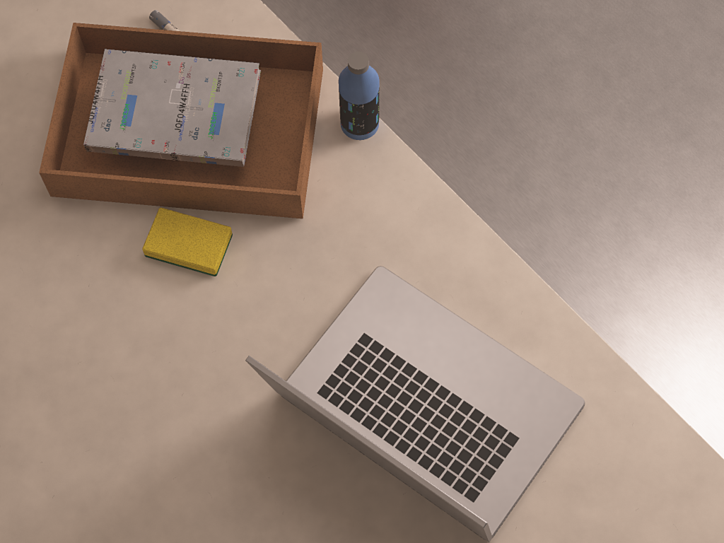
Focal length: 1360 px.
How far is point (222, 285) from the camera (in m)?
1.965
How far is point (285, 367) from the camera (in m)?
1.912
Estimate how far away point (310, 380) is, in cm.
189.1
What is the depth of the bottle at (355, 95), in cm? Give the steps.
True span ≈ 5.6 cm
Edges: (339, 95), (378, 95)
Apparent span = 378 - 339 = 39 px
Distance from the camera = focal length × true span / apparent span = 1360 × 5.6 / 39 = 195.3 cm
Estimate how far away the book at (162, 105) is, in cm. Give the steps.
True span ≈ 24.0 cm
Edges: (93, 99), (252, 115)
Apparent span = √((252 - 93)² + (115 - 99)²) = 160 px
Distance from the camera = focal length × true span / apparent span = 1360 × 24.0 / 160 = 204.0 cm
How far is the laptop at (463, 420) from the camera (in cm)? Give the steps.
True span ≈ 35.5 cm
Edges: (329, 326), (538, 472)
Apparent span = √((538 - 329)² + (472 - 326)²) = 255 px
Distance from the camera = focal length × true span / apparent span = 1360 × 35.5 / 255 = 189.3 cm
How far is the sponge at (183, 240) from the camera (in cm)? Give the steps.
True span ≈ 11.5 cm
Edges: (150, 231), (225, 252)
Apparent span = √((225 - 150)² + (252 - 231)²) = 78 px
Distance from the camera = focal length × true span / apparent span = 1360 × 11.5 / 78 = 200.5 cm
